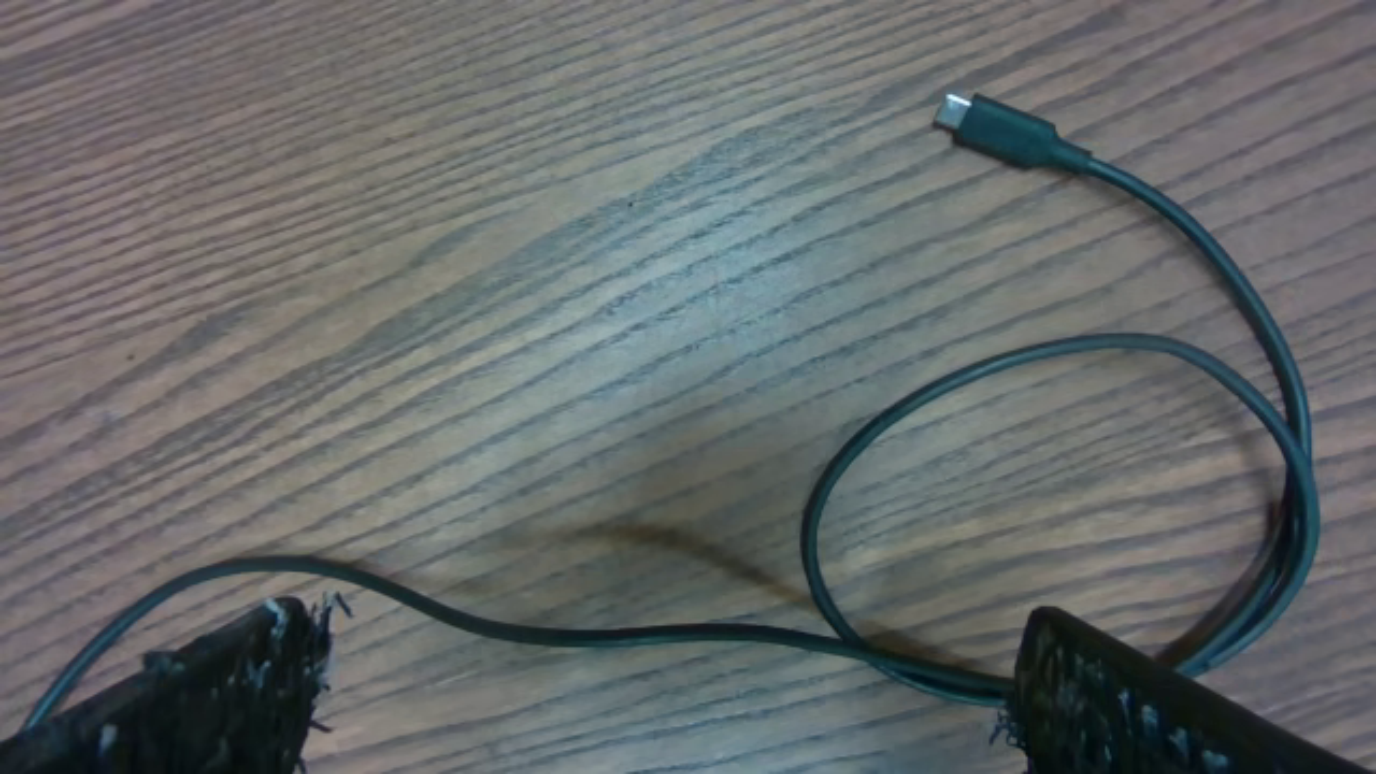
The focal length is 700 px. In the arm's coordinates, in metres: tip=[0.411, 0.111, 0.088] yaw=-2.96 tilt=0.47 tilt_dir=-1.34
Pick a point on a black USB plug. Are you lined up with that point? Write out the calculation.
Black USB plug: at (1011, 136)
Where the gripper would land: (690, 527)
Gap right in the picture ≈ 0.086 m
Gap up in the picture ≈ 0.106 m
Picture right, in the arm's axes = (cos(yaw), sin(yaw)) = (cos(-2.96), sin(-2.96)) = (-0.984, -0.181)
Picture up, in the arm's axes = (-sin(yaw), cos(yaw)) = (0.181, -0.984)
Move = gap right · picture right + gap up · picture up = 0.086 · (-0.984, -0.181) + 0.106 · (0.181, -0.984) = (-0.065, -0.120) m
Target = tip + move = (0.411, 0.111) + (-0.065, -0.120) = (0.346, -0.009) m
Distance to move = √((-0.065)² + (-0.120)²) = 0.136 m
Lined up (within 0.02 m)? 0.136 ≥ 0.02, so no
